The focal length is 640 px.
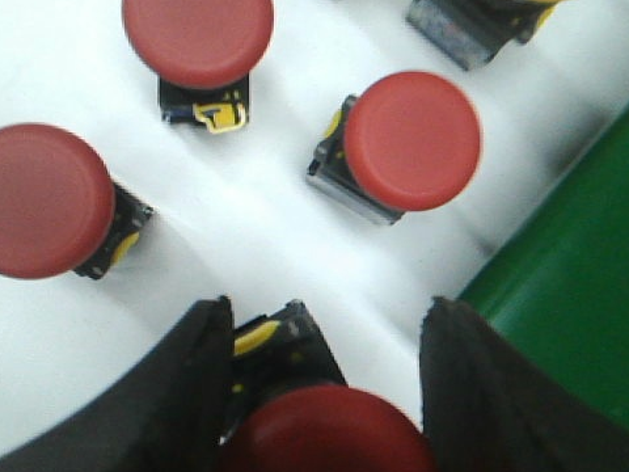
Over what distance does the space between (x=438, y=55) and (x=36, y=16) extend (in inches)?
5.89

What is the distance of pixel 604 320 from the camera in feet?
0.60

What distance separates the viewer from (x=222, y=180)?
238 millimetres

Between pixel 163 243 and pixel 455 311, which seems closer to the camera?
pixel 455 311

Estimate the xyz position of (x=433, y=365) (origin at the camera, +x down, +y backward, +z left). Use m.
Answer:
(0.025, -0.124, -0.023)

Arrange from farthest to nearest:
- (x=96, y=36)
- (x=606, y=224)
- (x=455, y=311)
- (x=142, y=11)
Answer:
(x=96, y=36) → (x=606, y=224) → (x=142, y=11) → (x=455, y=311)

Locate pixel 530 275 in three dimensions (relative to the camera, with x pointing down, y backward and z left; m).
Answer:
(0.011, -0.181, -0.061)

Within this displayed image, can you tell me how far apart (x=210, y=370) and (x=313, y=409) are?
1.9cm

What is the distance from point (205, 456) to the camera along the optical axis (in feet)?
0.35

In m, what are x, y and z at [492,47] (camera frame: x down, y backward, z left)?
(-0.066, -0.222, -0.063)

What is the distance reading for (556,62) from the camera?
25.4 cm

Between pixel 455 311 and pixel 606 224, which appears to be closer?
pixel 455 311

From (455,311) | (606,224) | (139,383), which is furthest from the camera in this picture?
(606,224)

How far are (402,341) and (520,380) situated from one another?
0.16 m

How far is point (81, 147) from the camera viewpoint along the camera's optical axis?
0.16m

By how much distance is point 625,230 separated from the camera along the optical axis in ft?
0.60

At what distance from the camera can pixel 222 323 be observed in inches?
4.88

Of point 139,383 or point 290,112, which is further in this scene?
point 290,112

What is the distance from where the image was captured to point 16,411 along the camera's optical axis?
228 mm

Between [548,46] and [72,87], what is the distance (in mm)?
184

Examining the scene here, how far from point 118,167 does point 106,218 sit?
0.07 meters

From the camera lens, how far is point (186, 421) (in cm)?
9.4
